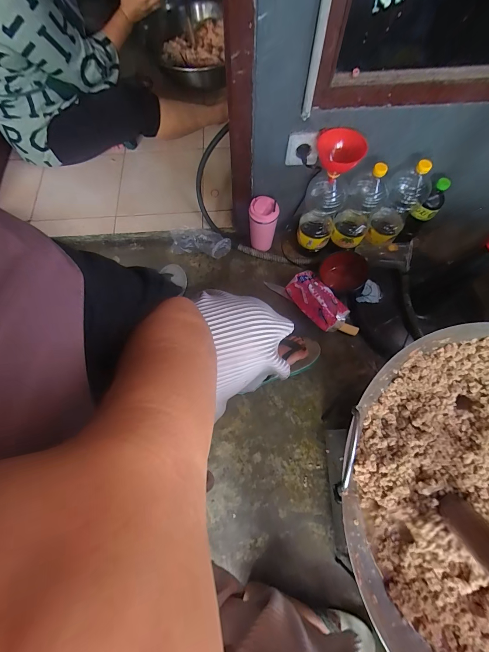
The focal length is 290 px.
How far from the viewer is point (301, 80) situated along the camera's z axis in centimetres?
57.2

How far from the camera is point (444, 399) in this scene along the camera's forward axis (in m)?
0.536

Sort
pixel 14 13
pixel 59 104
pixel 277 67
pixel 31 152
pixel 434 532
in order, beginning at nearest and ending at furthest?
1. pixel 434 532
2. pixel 277 67
3. pixel 14 13
4. pixel 59 104
5. pixel 31 152

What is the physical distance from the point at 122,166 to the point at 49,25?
39.6cm

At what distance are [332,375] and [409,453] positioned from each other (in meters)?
0.336

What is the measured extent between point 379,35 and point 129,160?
85.1 centimetres

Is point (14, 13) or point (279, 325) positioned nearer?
point (279, 325)

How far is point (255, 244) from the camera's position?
910mm

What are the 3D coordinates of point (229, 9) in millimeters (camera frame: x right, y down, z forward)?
(-26, -530, 477)

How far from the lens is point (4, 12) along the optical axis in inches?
24.29

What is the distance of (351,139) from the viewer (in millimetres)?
635

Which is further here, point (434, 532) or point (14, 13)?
point (14, 13)

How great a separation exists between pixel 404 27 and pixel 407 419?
2.411 ft

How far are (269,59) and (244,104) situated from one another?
0.092 meters

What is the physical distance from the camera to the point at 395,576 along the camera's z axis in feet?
1.497

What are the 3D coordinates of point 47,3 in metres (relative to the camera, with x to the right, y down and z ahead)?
(-0.459, -0.748, 0.663)

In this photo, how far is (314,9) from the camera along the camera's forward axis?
0.484 m

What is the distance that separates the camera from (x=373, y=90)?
603mm

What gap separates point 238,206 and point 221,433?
0.656 metres

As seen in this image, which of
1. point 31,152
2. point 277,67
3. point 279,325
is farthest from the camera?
point 31,152

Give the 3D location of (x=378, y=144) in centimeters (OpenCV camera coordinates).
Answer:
(32.6, -44.0, 69.4)

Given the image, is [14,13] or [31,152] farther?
[31,152]

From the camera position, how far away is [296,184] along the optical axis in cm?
77.1
